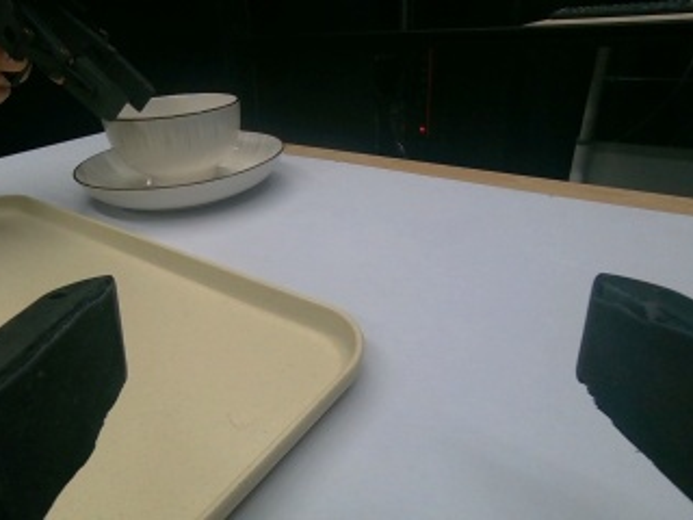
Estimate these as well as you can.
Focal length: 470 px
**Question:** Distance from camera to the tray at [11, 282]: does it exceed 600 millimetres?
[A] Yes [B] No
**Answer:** B

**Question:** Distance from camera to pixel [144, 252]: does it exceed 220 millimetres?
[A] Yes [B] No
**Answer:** A

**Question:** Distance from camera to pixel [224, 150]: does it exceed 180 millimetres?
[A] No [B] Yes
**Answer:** B

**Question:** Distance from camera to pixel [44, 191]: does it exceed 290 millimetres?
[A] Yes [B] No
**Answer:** A

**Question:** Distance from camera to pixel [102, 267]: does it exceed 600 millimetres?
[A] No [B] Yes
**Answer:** A

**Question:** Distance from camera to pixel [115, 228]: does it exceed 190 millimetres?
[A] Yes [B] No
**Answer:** A

